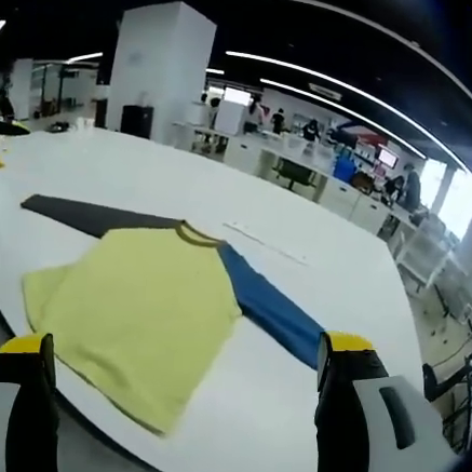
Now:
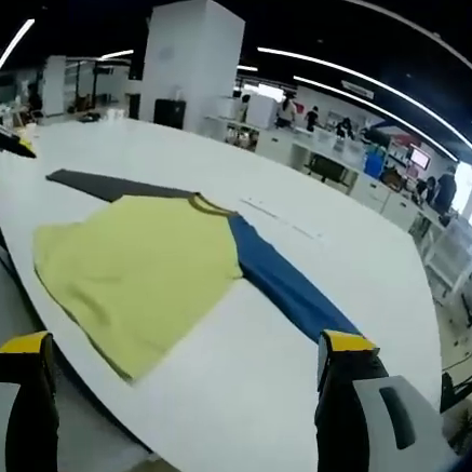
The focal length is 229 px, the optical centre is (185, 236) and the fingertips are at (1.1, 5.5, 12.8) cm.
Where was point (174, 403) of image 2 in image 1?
[204, 447]
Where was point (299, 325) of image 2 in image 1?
[301, 357]
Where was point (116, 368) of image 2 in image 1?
[146, 426]
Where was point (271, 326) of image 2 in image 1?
[276, 364]
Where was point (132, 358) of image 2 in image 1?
[158, 414]
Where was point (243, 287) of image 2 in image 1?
[244, 326]
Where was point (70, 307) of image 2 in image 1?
[83, 370]
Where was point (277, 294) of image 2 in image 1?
[276, 328]
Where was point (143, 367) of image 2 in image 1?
[170, 421]
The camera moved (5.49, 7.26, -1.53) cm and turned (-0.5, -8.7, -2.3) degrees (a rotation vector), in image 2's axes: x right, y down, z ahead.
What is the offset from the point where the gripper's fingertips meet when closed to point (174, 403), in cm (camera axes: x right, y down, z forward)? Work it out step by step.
In image 1: (204, 447)
Lens distortion: too large to triangulate
Depth by eye ≈ 20.4 cm
Right of the camera ≈ -1.3 cm
Down from the camera ≈ 18.5 cm
From the fingertips = (right, down, depth) - fingertips = (-1.3, 18.5, 20.4) - (1.1, 5.5, 12.8) = (-2.4, 13.0, 7.6) cm
If I closed now, would that point be between the fingertips? no
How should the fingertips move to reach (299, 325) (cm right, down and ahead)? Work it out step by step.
In image 1: (301, 357)
Lens distortion: too large to triangulate
Depth by eye ≈ 30.6 cm
Right of the camera ≈ 17.8 cm
Down from the camera ≈ 13.9 cm
From the fingertips = (right, down, depth) - fingertips = (17.8, 13.9, 30.6) - (1.1, 5.5, 12.8) = (16.7, 8.4, 17.8) cm
If I closed now, would that point be between the fingertips? no
